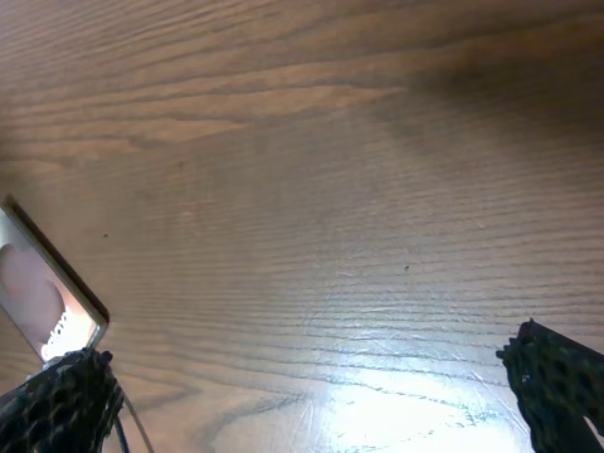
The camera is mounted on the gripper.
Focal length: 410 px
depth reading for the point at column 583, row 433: 6.4cm
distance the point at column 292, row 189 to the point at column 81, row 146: 19.3cm
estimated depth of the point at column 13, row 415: 6.8cm
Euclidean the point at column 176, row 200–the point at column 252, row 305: 9.4cm
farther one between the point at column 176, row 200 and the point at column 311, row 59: the point at column 176, row 200
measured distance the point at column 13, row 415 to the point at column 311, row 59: 23.6cm
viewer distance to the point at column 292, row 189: 25.9cm
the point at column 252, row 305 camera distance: 27.1cm
